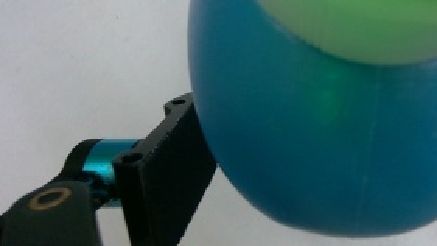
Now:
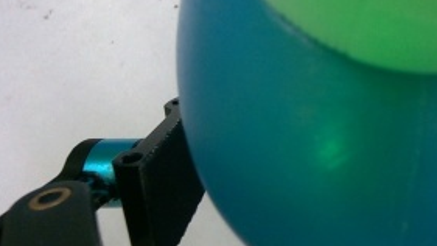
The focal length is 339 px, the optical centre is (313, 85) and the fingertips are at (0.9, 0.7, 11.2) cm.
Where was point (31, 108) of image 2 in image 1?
[41, 79]
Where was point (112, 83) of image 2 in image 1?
[118, 57]
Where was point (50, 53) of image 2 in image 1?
[57, 26]
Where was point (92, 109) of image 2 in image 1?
[99, 82]
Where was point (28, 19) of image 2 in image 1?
out of view
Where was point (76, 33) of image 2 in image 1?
[82, 7]
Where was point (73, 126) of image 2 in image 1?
[82, 99]
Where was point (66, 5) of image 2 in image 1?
out of view
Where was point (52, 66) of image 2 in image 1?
[59, 39]
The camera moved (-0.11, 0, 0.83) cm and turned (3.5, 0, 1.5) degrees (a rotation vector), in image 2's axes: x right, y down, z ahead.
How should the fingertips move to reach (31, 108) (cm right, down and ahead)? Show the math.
Same point in image 1: (41, 79)
Lens distortion: small
With the camera's turn undone = (41, 79) rotated by (-3.5, 0, -1.5) degrees = (41, 107)
Disparity in x = 41 - 31 = 10 px
Pixels from centre = 41 - 313 = -272 px
Depth = (focal length * move right - pixels from centre * move ahead) / disparity = (339 * (-0.11) - (-272) * 0.83) / 10 = (-37.29 - (-225.76)) / 10 = 188.47 / 10 = 18.8 cm
Right of the camera ≈ -15.8 cm
Down from the camera ≈ 1.3 cm
From the fingertips = (right, down, depth) - fingertips = (-15.8, 1.3, 18.8) - (0.9, 0.7, 11.2) = (-16.7, 0.6, 7.6) cm
If I closed now, would that point be between the fingertips? no
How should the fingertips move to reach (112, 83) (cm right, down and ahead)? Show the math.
Same point in image 1: (118, 57)
Lens distortion: small
With the camera's turn undone = (118, 57) rotated by (-3.5, 0, -1.5) degrees = (118, 83)
Disparity in x = 118 - 112 = 6 px, too small to triangulate
Depth ≈ 20.6 cm
Right of the camera = (x - centre x) * depth / focal length = (112 - 313) * 20.6 / 339 = -12.2 cm
Down from the camera = (y - centre y) * depth / focal length = (83 - 85) * 20.6 / 339 = -0.1 cm
From the fingertips = (right, down, depth) - fingertips = (-12.2, -0.1, 20.6) - (0.9, 0.7, 11.2) = (-13.1, -0.8, 9.4) cm
If I closed now, would that point be between the fingertips? no
